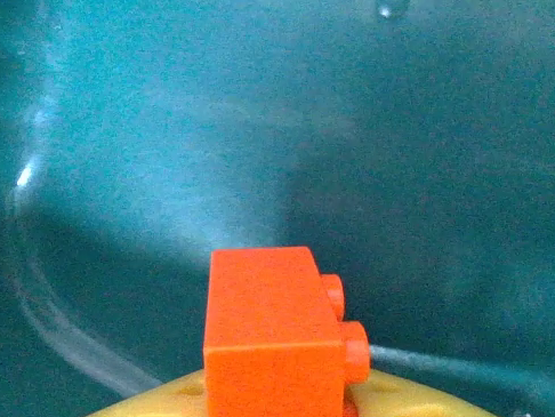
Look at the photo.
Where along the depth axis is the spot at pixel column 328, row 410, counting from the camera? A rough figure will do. 0.06 metres.
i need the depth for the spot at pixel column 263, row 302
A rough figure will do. 0.07 metres.
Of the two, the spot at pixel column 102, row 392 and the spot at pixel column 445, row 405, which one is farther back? The spot at pixel column 102, row 392.
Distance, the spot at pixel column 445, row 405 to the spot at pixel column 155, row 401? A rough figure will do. 0.05 metres.
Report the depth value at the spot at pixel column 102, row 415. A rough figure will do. 0.07 metres.
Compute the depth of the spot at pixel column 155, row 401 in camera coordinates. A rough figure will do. 0.07 metres.
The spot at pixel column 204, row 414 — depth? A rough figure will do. 0.07 metres.
